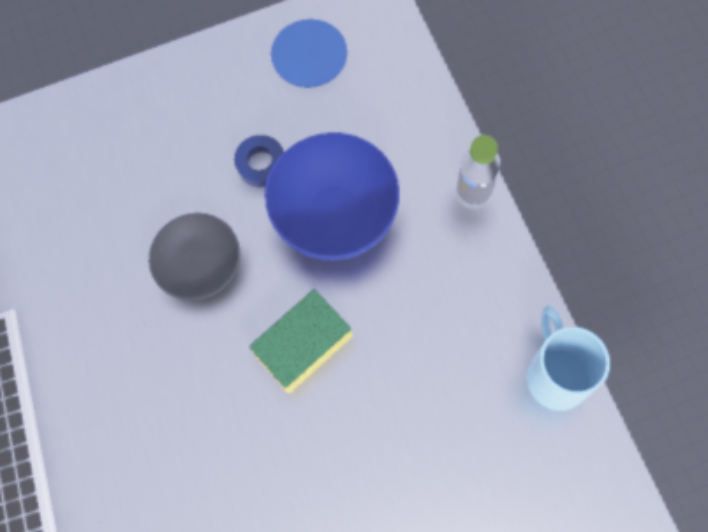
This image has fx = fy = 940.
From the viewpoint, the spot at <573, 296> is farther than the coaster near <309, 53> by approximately 78.8 cm.
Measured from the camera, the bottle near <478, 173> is 105.2 cm away.
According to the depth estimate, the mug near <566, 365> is 108.4 cm from the camera.
